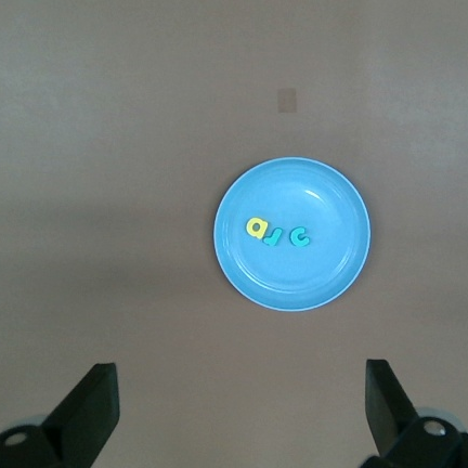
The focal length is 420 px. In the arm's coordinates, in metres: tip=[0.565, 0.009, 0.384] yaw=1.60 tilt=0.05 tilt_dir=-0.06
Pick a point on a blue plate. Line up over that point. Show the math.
Blue plate: pixel (322, 262)
Where the gripper would land: (264, 218)
Offset right in the image ~ 0.075 m
Offset up in the image ~ -0.059 m
Image right, in the arm's axes = (cos(yaw), sin(yaw)) = (cos(1.60), sin(1.60)) = (-0.029, 1.000)
Image up, in the arm's axes = (-sin(yaw), cos(yaw)) = (-1.000, -0.029)
Move = offset right * image right + offset up * image up = 0.075 * (-0.029, 1.000) + (-0.059) * (-1.000, -0.029) = (0.057, 0.077) m
Goal = tip + move = (0.565, 0.009) + (0.057, 0.077) = (0.622, 0.086) m
Length of the move = sqrt(0.057**2 + 0.077**2) = 0.096 m
Lined up before moving (within 0.02 m)? 0.096 >= 0.02, so no
